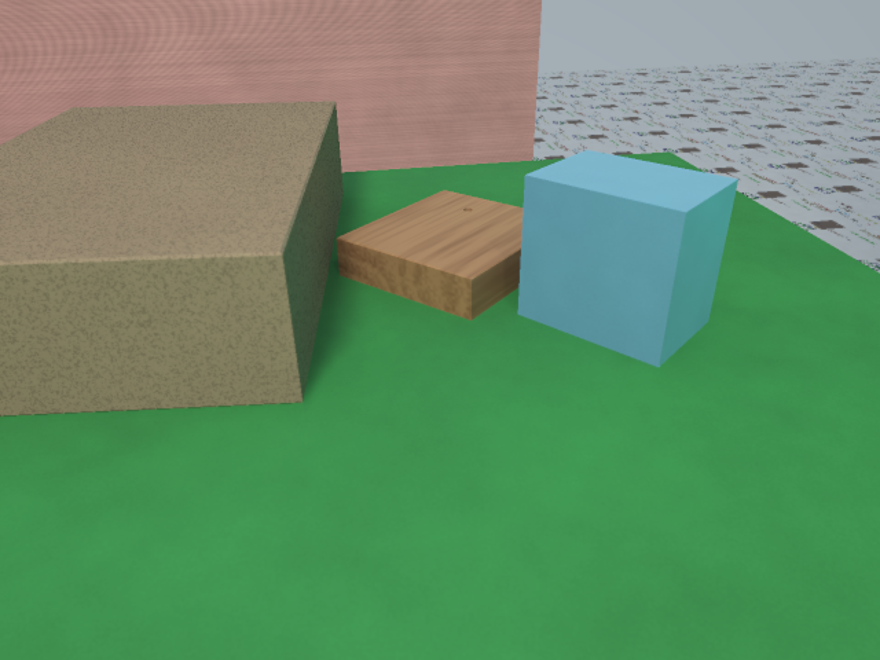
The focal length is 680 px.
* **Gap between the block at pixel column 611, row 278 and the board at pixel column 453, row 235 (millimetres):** 12 millimetres
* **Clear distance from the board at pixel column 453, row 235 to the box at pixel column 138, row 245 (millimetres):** 5 millimetres
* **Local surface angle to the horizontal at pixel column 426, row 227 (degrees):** 0 degrees
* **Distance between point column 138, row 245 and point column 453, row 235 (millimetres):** 137 millimetres
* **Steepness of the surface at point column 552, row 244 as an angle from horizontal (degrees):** 90 degrees
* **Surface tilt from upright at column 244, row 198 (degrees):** 90 degrees
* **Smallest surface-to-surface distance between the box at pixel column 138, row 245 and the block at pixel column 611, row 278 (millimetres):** 80 millimetres
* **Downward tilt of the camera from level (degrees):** 30 degrees
